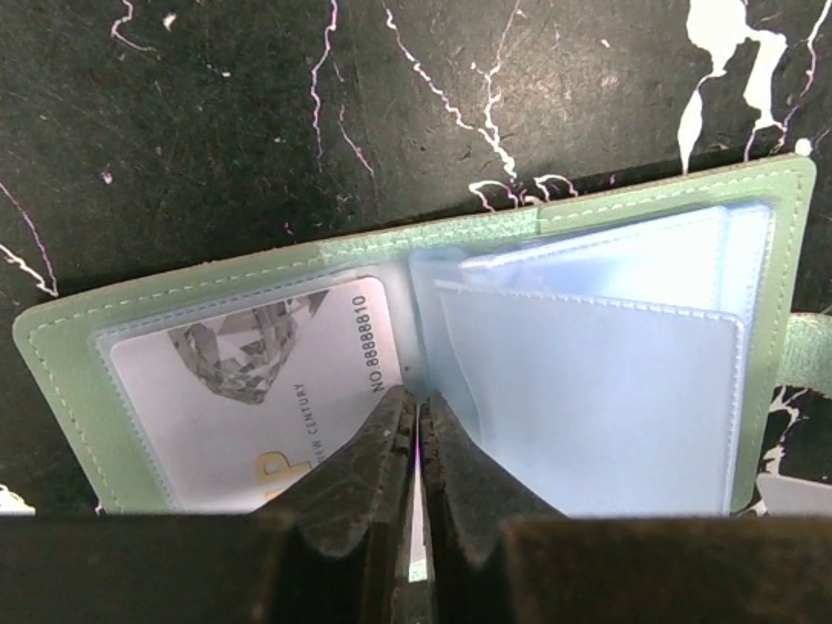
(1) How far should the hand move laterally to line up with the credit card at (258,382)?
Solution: Roughly 3.2 cm left.
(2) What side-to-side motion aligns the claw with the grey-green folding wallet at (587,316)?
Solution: Approximately 3.7 cm right.
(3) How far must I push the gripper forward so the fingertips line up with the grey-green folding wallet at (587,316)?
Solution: Roughly 0.8 cm ahead of the tips.
